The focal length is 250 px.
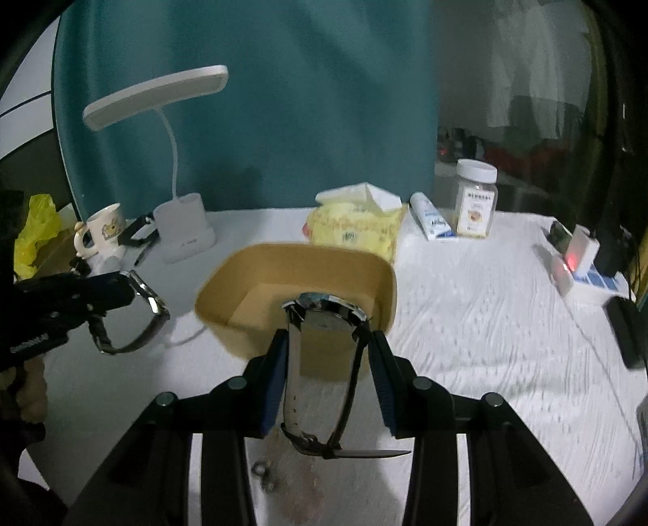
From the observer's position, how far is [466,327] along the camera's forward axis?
0.215m

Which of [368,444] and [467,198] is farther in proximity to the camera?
[467,198]

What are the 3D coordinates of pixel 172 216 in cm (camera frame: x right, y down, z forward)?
(-25.6, -9.0, 34.4)

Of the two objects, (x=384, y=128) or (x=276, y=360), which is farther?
(x=384, y=128)

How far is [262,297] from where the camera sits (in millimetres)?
266

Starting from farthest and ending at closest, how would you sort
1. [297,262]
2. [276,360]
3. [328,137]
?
[328,137] → [297,262] → [276,360]

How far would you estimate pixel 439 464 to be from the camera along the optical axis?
4.0 centimetres

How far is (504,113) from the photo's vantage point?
2.287 feet

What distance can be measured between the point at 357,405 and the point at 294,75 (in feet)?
1.338

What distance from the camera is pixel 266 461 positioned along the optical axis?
0.441 ft

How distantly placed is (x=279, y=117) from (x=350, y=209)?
0.194m

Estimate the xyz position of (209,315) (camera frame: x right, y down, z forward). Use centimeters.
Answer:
(-10.8, 4.2, 20.7)

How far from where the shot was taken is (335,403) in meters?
0.173

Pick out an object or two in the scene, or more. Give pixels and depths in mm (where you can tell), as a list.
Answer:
- power strip (586,289)
- tube (429,219): 359 mm
- mug (101,231)
- silver wristwatch (324,320): 118 mm
- yellow tissue pack (357,231): 295 mm
- tan box (251,275): 271 mm

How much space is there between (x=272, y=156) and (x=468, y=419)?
1.414ft

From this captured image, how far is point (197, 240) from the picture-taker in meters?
0.372

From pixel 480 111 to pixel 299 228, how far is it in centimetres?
96.6

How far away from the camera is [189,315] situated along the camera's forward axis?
0.254 meters
